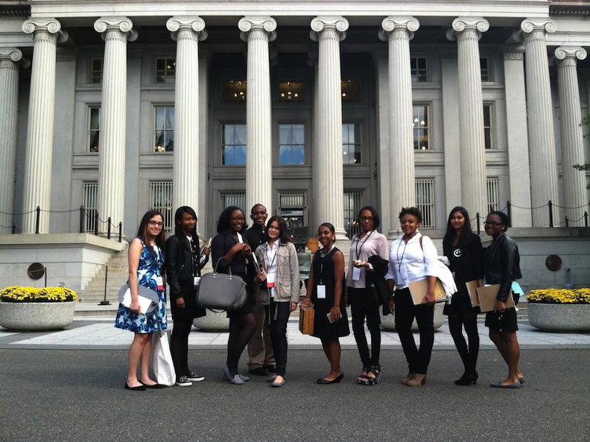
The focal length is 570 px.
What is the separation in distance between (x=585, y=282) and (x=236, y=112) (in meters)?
19.8

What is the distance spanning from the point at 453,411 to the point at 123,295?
3612 millimetres

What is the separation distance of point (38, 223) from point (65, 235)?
296 centimetres

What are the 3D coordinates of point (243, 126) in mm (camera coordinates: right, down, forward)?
(-2919, -5433, 32656)

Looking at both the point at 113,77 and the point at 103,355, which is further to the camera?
the point at 113,77

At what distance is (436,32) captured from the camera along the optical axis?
29.9m

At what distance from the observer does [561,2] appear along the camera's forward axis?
93.8 ft

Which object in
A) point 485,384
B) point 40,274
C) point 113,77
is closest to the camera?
point 485,384

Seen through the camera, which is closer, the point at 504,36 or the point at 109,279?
the point at 109,279

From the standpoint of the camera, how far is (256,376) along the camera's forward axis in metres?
7.18

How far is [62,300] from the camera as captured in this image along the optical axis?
12273 millimetres

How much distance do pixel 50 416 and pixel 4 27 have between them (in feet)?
96.1

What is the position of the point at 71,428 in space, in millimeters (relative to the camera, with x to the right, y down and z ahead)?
(-1790, 1671, 4582)

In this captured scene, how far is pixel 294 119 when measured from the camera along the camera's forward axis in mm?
32594

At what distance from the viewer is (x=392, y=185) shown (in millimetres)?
26062

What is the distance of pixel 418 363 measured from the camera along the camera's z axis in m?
6.46

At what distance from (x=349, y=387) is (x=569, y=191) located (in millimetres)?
26523

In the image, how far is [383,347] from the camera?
9.77 metres

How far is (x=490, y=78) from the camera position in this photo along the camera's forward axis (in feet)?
101

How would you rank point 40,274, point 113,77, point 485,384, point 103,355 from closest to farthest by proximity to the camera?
1. point 485,384
2. point 103,355
3. point 40,274
4. point 113,77

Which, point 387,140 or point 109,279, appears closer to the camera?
point 109,279

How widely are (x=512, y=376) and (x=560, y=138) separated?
90.5 ft

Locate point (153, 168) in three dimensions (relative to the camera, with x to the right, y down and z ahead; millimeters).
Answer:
(-7398, -2752, 29922)
